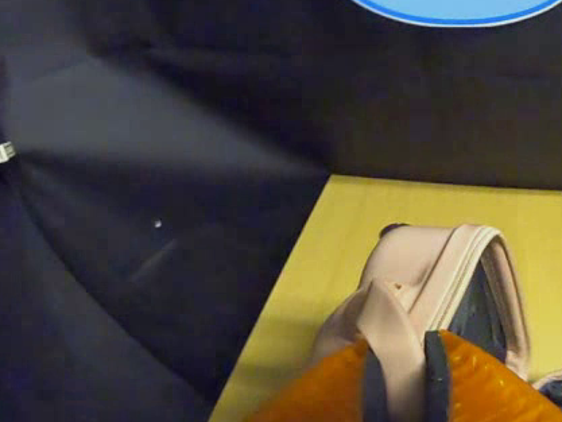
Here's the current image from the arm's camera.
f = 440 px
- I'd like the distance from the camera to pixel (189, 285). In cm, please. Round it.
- 74cm.
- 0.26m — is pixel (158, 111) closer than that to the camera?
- No.
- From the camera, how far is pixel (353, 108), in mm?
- 562mm.
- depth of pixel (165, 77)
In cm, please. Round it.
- 59cm.
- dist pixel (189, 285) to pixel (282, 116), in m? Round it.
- 0.36m.
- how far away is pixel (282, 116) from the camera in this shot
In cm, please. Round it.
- 61cm.
